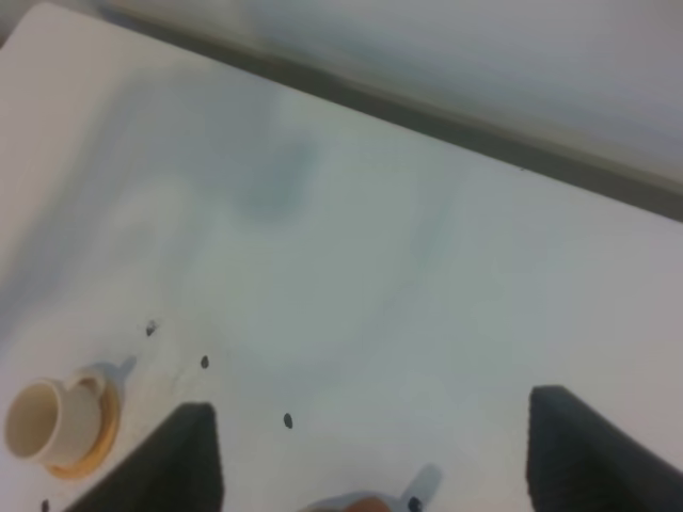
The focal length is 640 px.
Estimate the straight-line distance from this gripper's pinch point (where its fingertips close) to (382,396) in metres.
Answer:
0.261

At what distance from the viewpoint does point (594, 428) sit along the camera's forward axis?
0.320 feet

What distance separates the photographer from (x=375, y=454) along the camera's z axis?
1.196 feet

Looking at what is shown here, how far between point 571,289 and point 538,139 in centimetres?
13.4

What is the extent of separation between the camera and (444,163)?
0.415 meters

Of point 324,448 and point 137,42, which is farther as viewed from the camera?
point 137,42

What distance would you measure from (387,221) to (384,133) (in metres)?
0.068

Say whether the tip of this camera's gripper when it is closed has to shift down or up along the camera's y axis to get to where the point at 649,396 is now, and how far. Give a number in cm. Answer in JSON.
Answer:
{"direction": "down", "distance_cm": 3.5}

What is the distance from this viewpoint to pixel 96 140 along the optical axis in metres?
0.561

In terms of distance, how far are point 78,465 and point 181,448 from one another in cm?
38.0

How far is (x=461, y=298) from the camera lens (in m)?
0.376

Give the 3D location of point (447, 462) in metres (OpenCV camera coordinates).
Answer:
(0.058, 0.108, 0.346)

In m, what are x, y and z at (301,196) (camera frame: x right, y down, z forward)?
(-0.027, -0.045, 0.455)

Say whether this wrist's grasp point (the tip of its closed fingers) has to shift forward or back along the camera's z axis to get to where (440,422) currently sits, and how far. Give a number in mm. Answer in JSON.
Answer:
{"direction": "forward", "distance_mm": 236}

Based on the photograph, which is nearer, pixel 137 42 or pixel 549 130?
pixel 549 130

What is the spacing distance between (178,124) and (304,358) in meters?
0.234

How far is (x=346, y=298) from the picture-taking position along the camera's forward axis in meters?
0.410

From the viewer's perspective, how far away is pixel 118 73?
58.0 cm

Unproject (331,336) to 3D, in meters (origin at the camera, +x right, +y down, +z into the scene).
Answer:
(-0.005, 0.048, 0.405)

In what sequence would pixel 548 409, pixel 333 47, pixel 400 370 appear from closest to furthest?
pixel 548 409 < pixel 400 370 < pixel 333 47

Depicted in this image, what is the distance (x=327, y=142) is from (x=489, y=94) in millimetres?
116

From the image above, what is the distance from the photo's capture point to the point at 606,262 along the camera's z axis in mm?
347

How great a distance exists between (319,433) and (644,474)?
31.3 cm

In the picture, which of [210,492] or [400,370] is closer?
[210,492]

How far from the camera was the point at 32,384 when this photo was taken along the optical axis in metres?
0.414

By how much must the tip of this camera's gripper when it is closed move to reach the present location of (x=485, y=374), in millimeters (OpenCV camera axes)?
(75, 32, 234)

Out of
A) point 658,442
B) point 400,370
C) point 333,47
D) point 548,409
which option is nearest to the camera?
point 548,409
